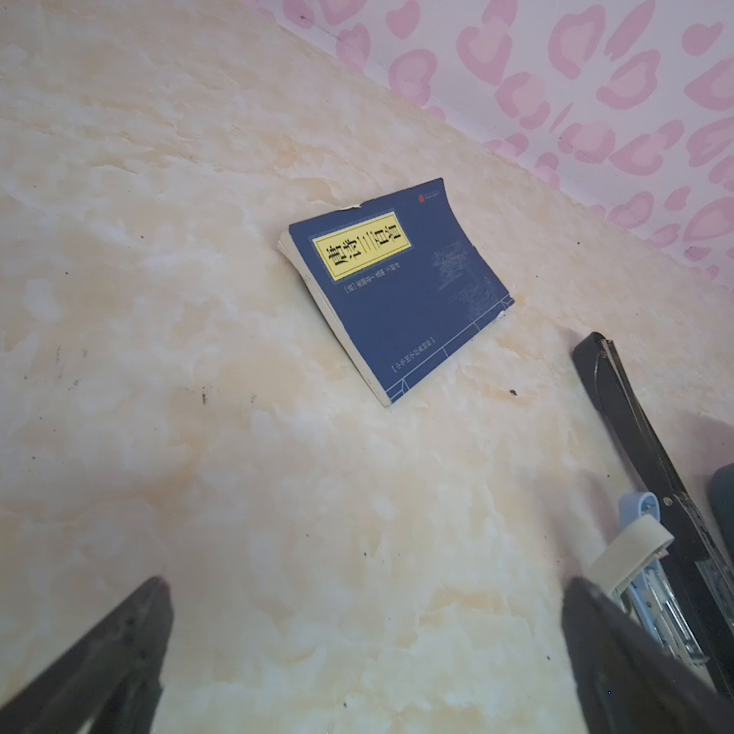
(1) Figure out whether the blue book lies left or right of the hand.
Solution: right
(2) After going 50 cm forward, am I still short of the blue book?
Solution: nope
